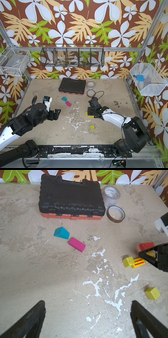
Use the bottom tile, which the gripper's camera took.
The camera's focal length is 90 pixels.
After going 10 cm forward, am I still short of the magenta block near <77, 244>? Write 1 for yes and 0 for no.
1
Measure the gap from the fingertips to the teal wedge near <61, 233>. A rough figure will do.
roughly 30 cm
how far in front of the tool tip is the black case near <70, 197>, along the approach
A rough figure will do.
roughly 38 cm
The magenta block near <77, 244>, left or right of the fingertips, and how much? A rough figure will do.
left: 4 cm
